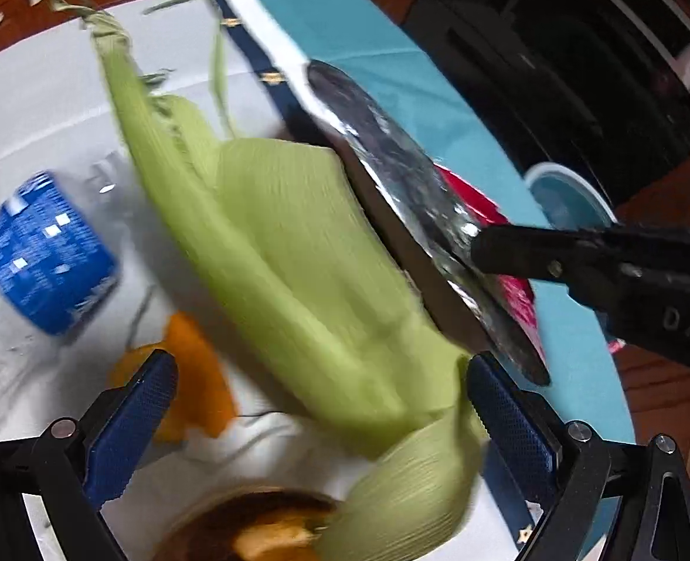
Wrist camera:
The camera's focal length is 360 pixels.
- Tell me the distance from the camera to the surface at (490, 138). Give it in mm.
- 277 mm.
- I want to know how far the surface at (160, 14) is from the camera. Give it in mm.
- 226 mm.
- Depth estimate for the surface at (275, 264), please. Give it in mm.
- 120 mm.
- Determine whether the surface at (194, 310) or the surface at (298, 131) is closer to the camera.
- The surface at (194, 310).
- What distance separates the surface at (217, 460) from the camera? Give it in mm.
- 151 mm.
- The surface at (160, 14) is how far from the surface at (194, 310)? Give it in mm.
- 274 mm.
